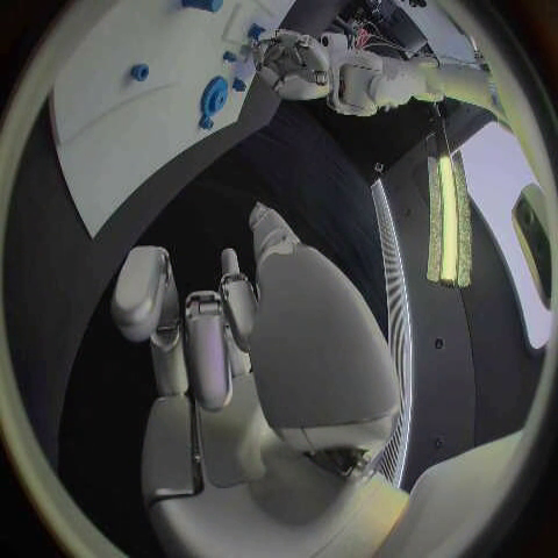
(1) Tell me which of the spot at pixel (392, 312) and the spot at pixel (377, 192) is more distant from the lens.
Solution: The spot at pixel (377, 192) is the farther one.
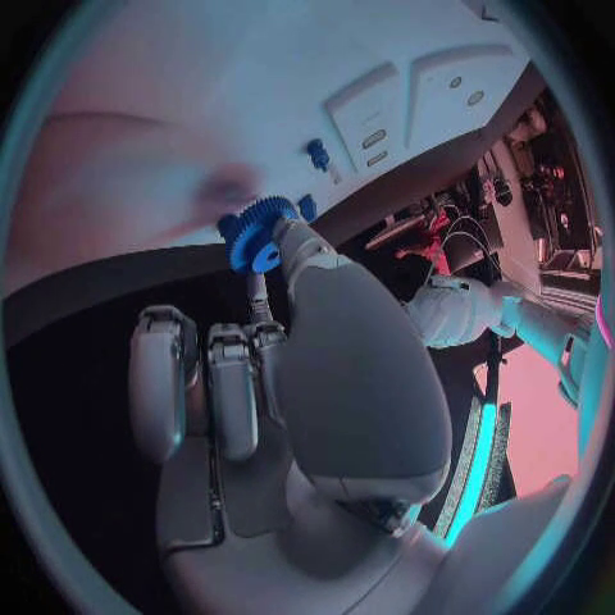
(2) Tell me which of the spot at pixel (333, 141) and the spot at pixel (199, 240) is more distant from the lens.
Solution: The spot at pixel (199, 240) is the farther one.
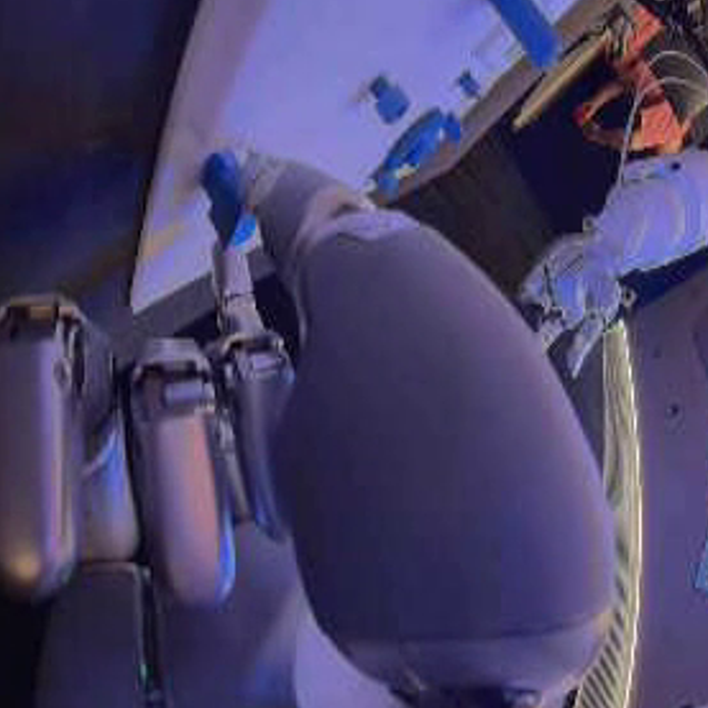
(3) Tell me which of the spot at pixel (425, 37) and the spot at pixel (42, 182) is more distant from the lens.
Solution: The spot at pixel (425, 37) is the farther one.
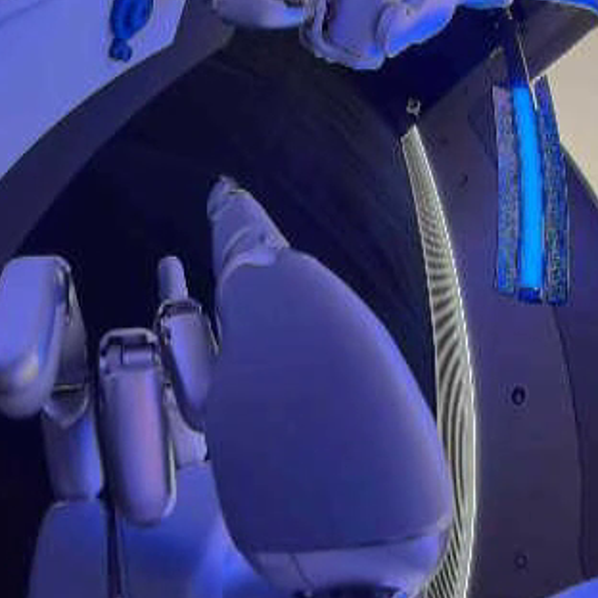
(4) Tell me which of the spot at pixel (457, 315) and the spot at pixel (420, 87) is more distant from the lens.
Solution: The spot at pixel (420, 87) is the farther one.
